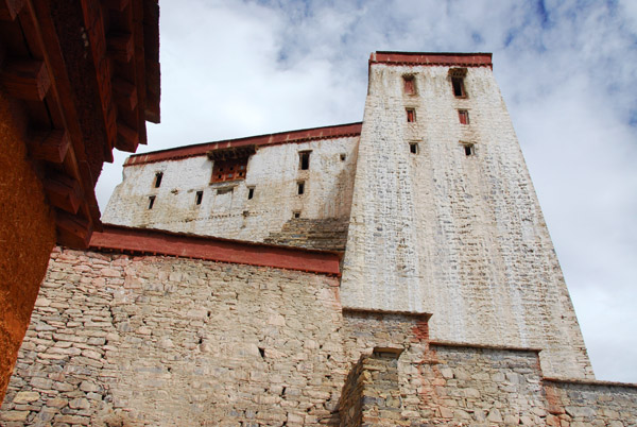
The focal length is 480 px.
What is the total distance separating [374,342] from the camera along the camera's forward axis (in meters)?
9.47

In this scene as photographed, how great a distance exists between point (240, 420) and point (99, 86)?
19.7ft

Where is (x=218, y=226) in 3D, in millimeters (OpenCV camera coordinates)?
(-4045, 535, 19500)

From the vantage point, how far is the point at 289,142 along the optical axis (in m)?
21.6

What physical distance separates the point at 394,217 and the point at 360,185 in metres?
1.59

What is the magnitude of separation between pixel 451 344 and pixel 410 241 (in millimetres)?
4595

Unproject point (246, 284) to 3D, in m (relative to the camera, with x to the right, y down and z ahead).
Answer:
(-1.41, 1.39, 9.51)

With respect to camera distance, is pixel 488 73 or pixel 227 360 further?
pixel 488 73

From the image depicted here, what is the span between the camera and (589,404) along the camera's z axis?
29.7 feet

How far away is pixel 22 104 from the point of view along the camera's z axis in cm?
318

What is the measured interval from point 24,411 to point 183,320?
2.70 m

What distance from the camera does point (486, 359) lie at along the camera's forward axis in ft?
30.3

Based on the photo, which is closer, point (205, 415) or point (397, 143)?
point (205, 415)

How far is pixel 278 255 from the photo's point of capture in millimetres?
10016

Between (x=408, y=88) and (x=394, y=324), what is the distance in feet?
36.5

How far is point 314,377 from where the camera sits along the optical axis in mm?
8508

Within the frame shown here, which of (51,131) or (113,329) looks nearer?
(51,131)

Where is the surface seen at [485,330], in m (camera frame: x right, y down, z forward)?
(4.12, 2.89, 11.91)

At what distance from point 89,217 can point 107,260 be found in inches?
220

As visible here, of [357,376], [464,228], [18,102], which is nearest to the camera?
[18,102]

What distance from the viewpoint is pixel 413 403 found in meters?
8.73

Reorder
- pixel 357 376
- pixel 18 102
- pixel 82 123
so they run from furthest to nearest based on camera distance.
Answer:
pixel 357 376 > pixel 82 123 > pixel 18 102

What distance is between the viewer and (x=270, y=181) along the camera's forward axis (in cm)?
2041
